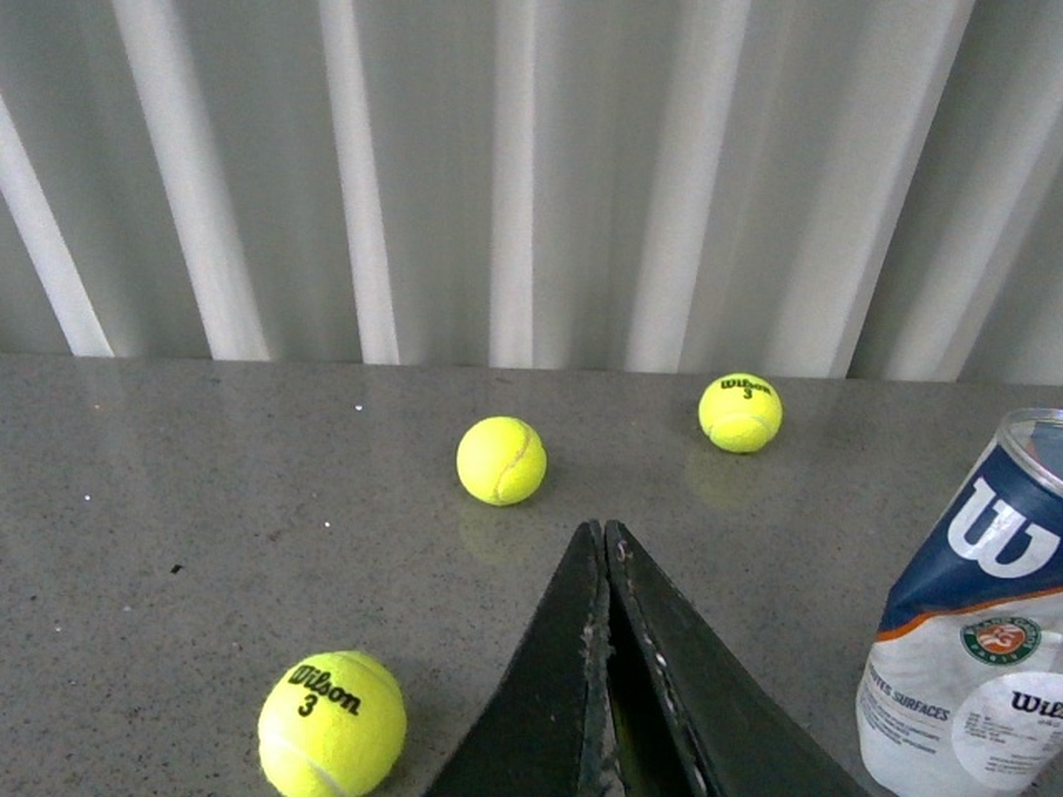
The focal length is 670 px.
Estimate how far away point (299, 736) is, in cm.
29.1
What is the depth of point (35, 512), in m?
0.479
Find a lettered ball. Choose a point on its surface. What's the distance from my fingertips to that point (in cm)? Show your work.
Where the fingertips would meet: at (588, 547), depth ~ 10.2 cm
Lettered ball: at (739, 410), depth ~ 54.8 cm
Forward = object depth - fingertip depth = 54.8 - 10.2 = 44.6 cm
Right of the fingertips ~ 16.4 cm
Down from the fingertips ~ -1.9 cm
Total distance = sqrt(forward**2 + right**2 + down**2) = sqrt(44.6**2 + 16.4**2 + (-1.9)**2) = 47.6 cm
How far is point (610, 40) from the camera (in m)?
0.532
